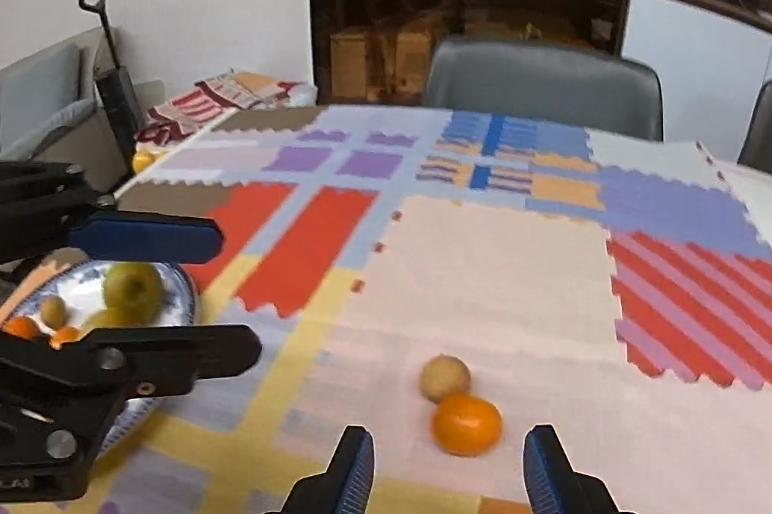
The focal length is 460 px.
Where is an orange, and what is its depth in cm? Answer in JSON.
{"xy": [468, 425], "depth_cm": 22.0}
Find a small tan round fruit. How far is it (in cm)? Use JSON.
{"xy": [443, 378], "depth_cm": 24.4}
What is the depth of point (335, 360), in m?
0.276
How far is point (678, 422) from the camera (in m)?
0.250
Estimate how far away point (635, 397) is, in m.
0.265
